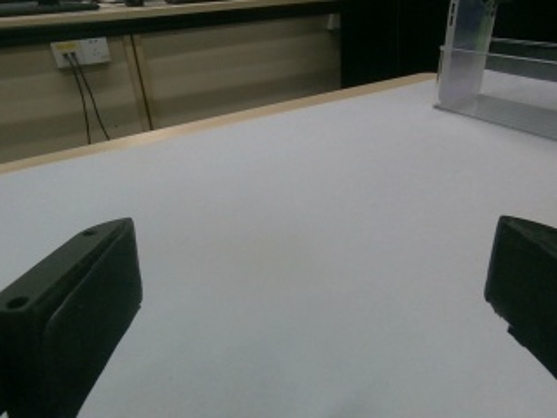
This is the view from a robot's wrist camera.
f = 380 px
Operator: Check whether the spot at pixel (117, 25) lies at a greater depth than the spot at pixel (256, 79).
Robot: no
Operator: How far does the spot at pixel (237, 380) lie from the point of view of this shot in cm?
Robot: The camera is 17 centimeters from the spot at pixel (237, 380).
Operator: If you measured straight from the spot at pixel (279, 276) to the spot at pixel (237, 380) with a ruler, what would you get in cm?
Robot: Approximately 7 centimeters.
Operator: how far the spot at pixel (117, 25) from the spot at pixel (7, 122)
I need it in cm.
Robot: Looks like 47 centimeters.
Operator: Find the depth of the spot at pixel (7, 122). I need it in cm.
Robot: Maybe 120 centimeters.
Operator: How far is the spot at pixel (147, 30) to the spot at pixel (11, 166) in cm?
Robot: Best guess: 107 centimeters.
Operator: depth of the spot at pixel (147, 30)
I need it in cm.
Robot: Estimated at 130 centimeters.
